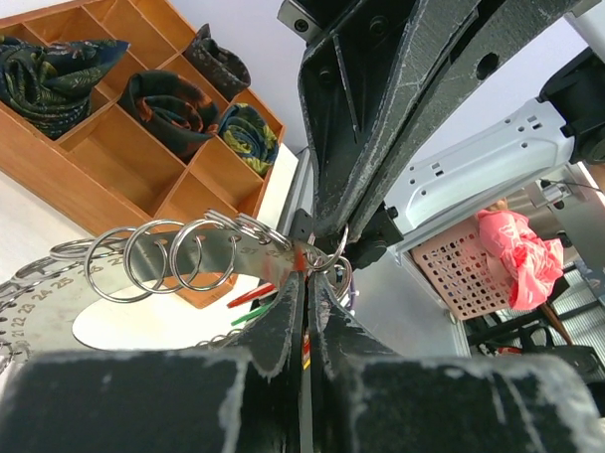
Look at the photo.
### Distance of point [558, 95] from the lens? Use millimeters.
Maybe 383 mm.

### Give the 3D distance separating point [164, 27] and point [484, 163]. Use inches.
About 17.2 in apart.

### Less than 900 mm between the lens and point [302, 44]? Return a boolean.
true

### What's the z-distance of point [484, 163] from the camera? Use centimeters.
Around 39.9 cm.

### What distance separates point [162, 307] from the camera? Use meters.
Roughly 0.329 m from the viewpoint.

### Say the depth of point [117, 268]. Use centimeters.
It's roughly 15.2 cm from the lens.

